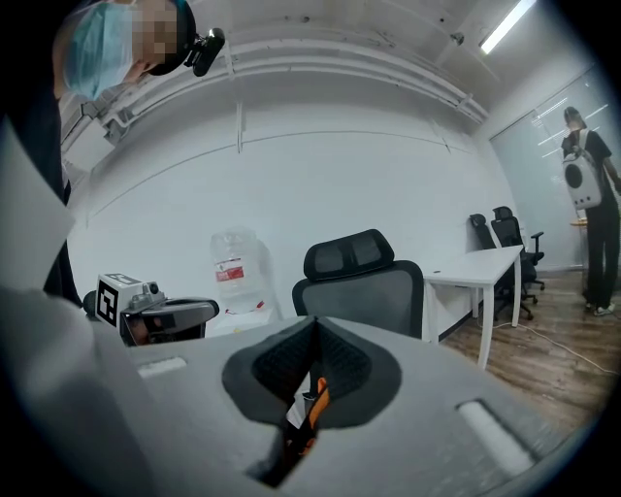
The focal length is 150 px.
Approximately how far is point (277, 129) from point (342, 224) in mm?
1029

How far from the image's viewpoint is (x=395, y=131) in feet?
4.128

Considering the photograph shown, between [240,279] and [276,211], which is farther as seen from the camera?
[276,211]

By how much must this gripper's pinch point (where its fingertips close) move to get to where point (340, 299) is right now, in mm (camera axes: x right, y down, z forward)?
(119, 173, 473)

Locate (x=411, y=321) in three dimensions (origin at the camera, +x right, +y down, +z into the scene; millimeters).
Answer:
(360, 281, 440)

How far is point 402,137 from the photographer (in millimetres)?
1258

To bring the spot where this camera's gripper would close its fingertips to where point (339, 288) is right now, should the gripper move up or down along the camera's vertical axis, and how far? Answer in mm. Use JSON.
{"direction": "down", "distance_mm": 131}

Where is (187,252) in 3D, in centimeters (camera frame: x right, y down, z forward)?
(-93.1, 6.1, 89.9)

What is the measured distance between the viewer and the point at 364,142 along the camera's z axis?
1180 millimetres

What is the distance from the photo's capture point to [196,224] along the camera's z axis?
0.932 meters

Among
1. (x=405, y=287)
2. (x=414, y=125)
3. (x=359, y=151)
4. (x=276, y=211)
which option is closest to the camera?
(x=405, y=287)

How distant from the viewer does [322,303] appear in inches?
23.77

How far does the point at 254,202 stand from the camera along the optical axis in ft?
3.293

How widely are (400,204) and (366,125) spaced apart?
35.33 inches

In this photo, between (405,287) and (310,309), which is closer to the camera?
(405,287)

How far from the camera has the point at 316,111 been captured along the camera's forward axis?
1170mm

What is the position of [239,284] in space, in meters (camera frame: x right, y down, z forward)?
(-0.383, 0.209, 0.702)

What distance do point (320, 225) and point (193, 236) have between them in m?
0.955

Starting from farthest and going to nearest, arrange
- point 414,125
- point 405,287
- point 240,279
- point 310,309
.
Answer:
point 414,125 → point 240,279 → point 310,309 → point 405,287

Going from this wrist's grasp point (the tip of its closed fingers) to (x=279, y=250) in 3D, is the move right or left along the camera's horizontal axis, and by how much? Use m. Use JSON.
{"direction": "left", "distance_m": 0.218}

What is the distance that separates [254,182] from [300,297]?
0.887 m

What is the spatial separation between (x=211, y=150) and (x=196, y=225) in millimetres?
681

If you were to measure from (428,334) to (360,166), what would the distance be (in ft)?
5.446

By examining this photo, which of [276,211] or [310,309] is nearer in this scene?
[310,309]

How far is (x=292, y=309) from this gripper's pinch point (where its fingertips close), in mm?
928

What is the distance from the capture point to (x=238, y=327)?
2.052 feet

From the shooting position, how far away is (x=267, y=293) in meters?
0.902
